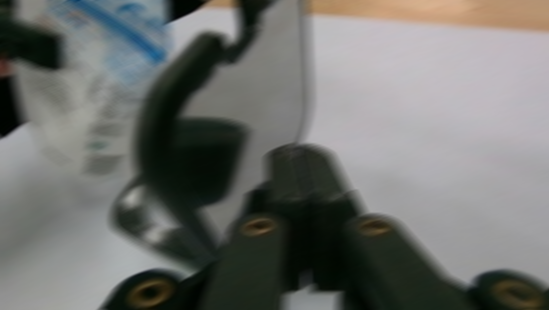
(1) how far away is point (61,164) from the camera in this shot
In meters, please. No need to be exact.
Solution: The range from the camera to point (61,164) is 0.25 metres.
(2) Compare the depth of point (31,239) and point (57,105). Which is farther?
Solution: Comparing point (31,239) with point (57,105), the object at greater depth is point (31,239).
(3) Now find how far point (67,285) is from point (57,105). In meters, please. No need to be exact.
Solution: Measured in 3D, the distance from point (57,105) to point (67,285) is 0.14 metres.
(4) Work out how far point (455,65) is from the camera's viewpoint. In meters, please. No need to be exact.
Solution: From where the picture was taken, point (455,65) is about 0.27 metres away.
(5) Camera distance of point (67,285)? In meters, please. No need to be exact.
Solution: The depth of point (67,285) is 0.25 metres.
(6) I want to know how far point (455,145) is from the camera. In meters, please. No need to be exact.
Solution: Point (455,145) is at a depth of 0.22 metres.
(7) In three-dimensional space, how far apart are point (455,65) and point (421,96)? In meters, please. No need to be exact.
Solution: Between point (455,65) and point (421,96), the distance is 0.04 metres.
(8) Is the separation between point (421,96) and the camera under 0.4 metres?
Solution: yes
